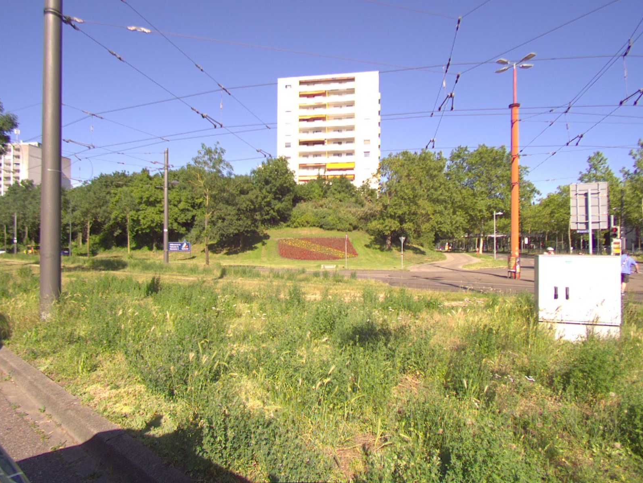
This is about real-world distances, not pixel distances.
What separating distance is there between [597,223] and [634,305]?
91.8 feet

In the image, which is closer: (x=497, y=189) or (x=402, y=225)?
(x=402, y=225)

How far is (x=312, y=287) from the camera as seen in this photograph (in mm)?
14935

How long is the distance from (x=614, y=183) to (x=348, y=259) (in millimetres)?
38872

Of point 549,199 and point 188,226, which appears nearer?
point 188,226

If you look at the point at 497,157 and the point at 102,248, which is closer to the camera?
the point at 102,248

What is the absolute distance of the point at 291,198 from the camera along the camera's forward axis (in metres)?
53.6

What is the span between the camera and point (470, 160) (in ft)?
236

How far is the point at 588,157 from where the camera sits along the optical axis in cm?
5644

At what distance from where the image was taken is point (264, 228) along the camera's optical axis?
54.1 metres

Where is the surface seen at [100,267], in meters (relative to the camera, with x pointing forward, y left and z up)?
(25.35, 14.39, -1.64)

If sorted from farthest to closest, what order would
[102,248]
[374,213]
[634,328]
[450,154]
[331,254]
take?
[450,154] → [102,248] → [374,213] → [331,254] → [634,328]

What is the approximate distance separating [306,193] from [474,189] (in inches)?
1253

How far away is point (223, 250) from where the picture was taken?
48.9 metres

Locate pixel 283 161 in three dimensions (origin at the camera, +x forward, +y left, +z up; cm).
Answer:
(5311, 514, 1035)

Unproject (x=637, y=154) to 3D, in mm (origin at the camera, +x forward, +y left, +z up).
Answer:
(46576, -35164, 9392)

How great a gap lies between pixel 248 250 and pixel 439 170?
4272 centimetres

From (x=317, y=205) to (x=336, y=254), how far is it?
13705 millimetres

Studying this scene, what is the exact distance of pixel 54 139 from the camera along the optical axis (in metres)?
6.83

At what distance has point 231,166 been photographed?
24859 mm

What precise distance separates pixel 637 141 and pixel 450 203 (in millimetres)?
27678

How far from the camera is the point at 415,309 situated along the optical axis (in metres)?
8.53

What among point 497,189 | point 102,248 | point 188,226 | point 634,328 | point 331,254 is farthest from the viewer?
point 497,189
